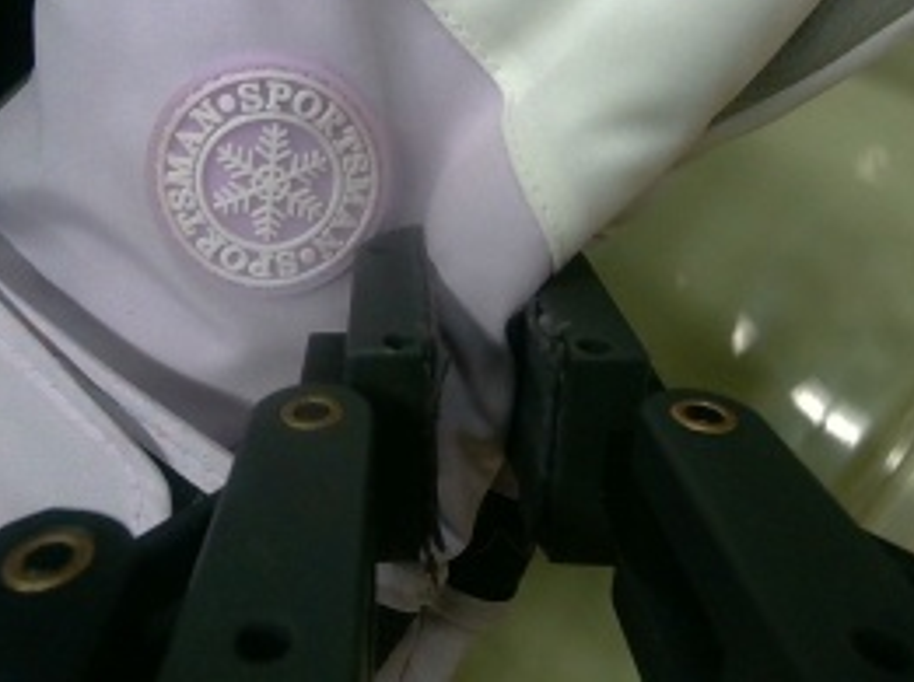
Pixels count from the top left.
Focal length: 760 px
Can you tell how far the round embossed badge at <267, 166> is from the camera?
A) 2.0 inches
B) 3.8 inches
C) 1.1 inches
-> B
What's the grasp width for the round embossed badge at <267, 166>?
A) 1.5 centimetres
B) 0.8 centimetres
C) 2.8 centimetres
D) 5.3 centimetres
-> C
